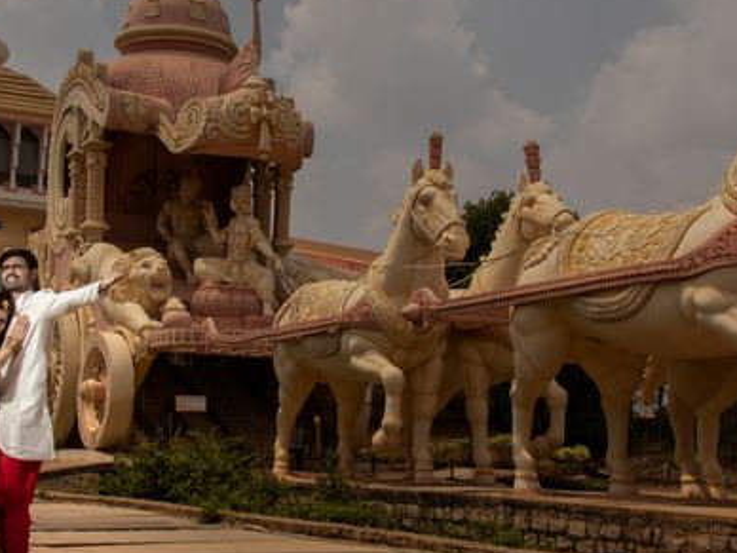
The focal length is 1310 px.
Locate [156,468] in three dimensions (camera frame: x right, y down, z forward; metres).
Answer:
(-2.20, 1.99, 13.48)

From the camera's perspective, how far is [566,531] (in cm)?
875

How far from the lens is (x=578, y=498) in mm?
9089

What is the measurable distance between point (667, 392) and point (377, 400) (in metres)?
10.4

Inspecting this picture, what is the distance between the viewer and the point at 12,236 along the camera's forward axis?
3070cm

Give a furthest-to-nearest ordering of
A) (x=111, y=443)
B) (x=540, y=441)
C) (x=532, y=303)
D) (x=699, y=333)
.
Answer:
(x=111, y=443), (x=540, y=441), (x=532, y=303), (x=699, y=333)

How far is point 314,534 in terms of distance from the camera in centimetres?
1030

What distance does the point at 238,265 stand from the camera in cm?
1855

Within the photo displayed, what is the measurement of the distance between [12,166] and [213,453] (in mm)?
31215

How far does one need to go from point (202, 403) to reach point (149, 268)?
205cm

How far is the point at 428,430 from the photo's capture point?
12.4 m

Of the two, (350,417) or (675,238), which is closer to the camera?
(675,238)

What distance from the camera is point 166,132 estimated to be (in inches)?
741

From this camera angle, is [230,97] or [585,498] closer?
[585,498]

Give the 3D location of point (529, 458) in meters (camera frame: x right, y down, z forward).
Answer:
(1.31, 1.49, 10.65)

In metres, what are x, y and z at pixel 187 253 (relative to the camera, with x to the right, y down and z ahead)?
(-2.76, -0.35, 19.81)

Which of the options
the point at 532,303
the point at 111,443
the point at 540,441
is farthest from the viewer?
the point at 111,443

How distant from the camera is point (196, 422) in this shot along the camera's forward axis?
712 inches

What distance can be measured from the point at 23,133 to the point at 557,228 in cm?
3500

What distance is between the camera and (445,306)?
11.6 metres

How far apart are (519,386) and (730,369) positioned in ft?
5.36

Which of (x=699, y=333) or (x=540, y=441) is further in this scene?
(x=540, y=441)

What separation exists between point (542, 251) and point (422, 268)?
6.23 ft
